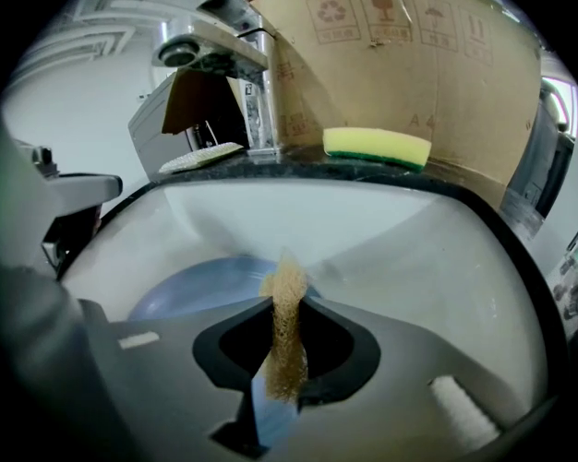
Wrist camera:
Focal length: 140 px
Weighing the surface at 245,254 against the surface at 418,210 for camera distance, the nearer is the surface at 418,210.
The surface at 267,156 and the tan sponge @ 286,308 sit about fifteen centimetres from each other.
Looking through the camera, the surface at 282,302 is about nine centimetres away.
The range from the camera to the tan sponge @ 286,308 is nine centimetres.
The extra depth of the surface at 172,300 over the surface at 403,251 is four centimetres.
